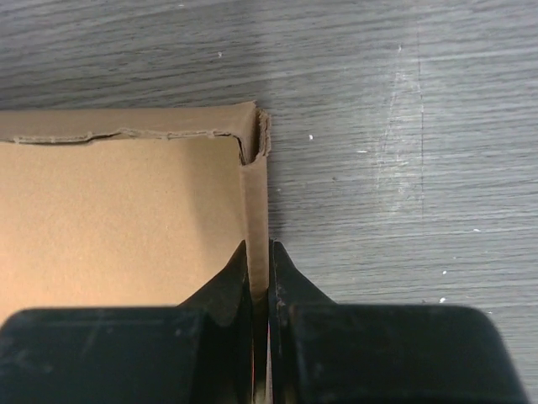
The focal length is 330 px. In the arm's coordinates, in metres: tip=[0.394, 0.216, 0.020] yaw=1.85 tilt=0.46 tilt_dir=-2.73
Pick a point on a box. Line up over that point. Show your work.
Box: pixel (128, 205)
Going straight down, the gripper lands at: (260, 240)
Error right in the image ≈ -0.058 m
Error up in the image ≈ 0.018 m
Image right, in the arm's axes = (cos(yaw), sin(yaw)) = (cos(1.85), sin(1.85)) = (-0.276, 0.961)
Image up, in the arm's axes = (-sin(yaw), cos(yaw)) = (-0.961, -0.276)
Move = error right × image right + error up × image up = -0.058 × (-0.276, 0.961) + 0.018 × (-0.961, -0.276) = (-0.001, -0.061) m
Goal = tip + move = (0.394, 0.216) + (-0.001, -0.061) = (0.393, 0.155) m
Distance to move = √((-0.001)² + (-0.061)²) = 0.061 m
Lined up to begin with (within 0.02 m)? 0.061 ≥ 0.02, so no
